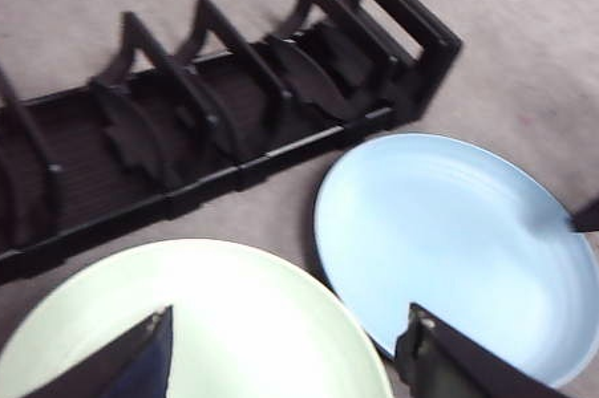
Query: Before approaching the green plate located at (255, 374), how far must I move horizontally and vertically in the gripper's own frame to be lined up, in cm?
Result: left: 2 / down: 14
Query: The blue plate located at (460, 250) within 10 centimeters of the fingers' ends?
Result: No.
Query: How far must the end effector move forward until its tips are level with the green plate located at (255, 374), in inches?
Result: 7
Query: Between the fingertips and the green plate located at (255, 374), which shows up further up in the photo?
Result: The fingertips.
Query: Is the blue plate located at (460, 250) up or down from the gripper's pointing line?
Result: down
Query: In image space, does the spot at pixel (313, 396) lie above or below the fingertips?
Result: Below.
